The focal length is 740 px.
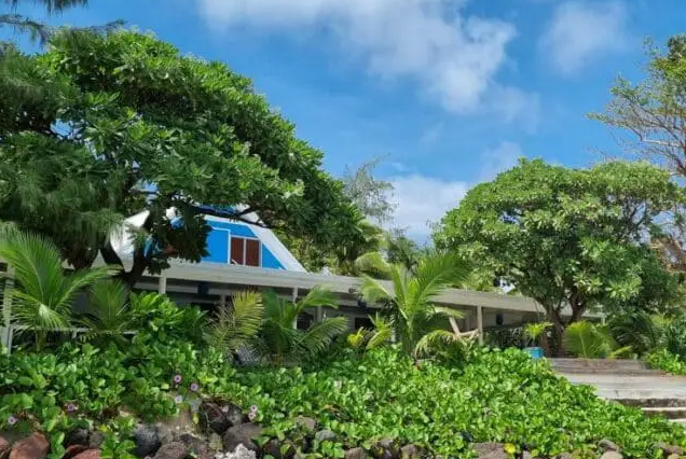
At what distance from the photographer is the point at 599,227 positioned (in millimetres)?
16140

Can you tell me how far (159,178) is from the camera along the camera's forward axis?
8.51 metres

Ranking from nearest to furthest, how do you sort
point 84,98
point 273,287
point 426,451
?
point 426,451 → point 84,98 → point 273,287

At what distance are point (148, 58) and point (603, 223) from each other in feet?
35.5

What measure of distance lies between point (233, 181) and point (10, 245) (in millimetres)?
2397

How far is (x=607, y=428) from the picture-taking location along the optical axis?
27.0 ft

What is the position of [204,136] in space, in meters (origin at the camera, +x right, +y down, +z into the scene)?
(-1.70, -1.16, 9.31)

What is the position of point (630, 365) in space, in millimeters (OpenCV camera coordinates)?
(5408, 2572, 13465)

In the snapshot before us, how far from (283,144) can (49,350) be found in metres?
4.10

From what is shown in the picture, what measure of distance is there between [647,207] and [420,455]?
11.6m

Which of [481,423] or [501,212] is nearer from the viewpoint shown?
[481,423]

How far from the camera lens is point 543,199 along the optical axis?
637 inches

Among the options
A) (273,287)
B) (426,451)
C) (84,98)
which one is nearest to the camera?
(426,451)

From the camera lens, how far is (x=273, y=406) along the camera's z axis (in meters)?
7.40

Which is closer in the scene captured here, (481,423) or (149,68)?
(481,423)

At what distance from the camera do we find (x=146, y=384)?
6.96m

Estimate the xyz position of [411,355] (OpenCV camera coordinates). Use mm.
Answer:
(989, 1798, 10509)

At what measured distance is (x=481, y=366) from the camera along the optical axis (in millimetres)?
10072

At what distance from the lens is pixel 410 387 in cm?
868

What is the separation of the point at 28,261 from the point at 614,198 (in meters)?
12.9

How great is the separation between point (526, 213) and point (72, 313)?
10.7 meters

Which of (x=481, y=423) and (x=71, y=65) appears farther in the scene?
(x=71, y=65)

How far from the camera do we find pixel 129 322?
7.94 m
